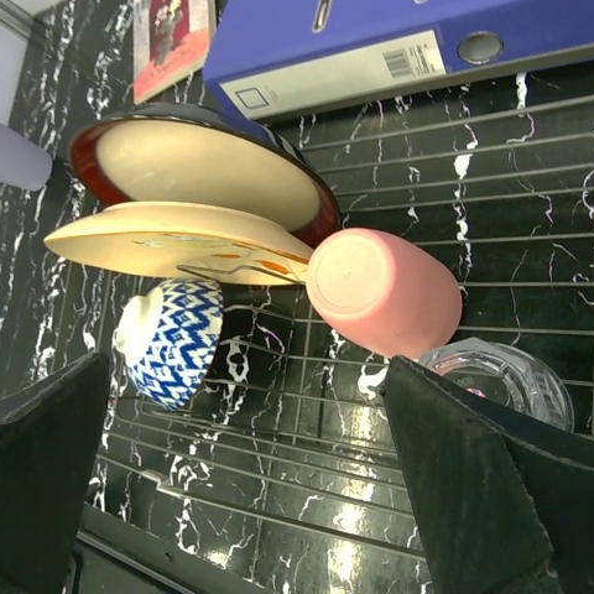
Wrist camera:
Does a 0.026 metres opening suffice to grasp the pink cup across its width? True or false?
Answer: false
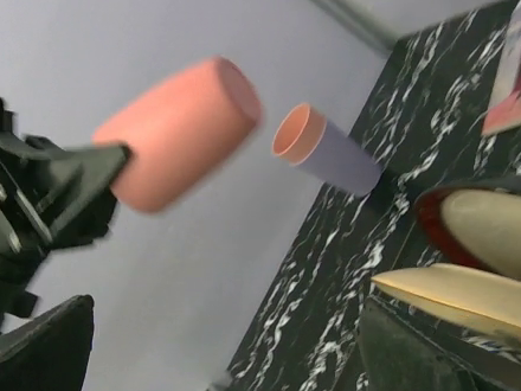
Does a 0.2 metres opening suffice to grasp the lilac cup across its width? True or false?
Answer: true
